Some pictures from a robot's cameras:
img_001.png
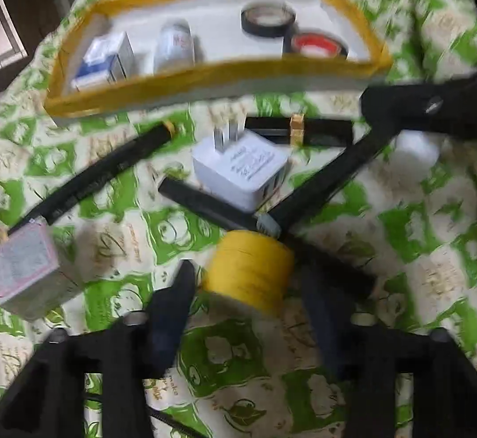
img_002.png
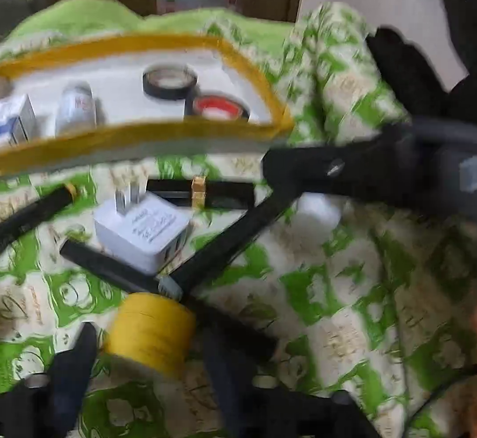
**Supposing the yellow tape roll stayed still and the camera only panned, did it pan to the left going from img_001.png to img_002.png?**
no

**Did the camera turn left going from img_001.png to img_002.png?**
no

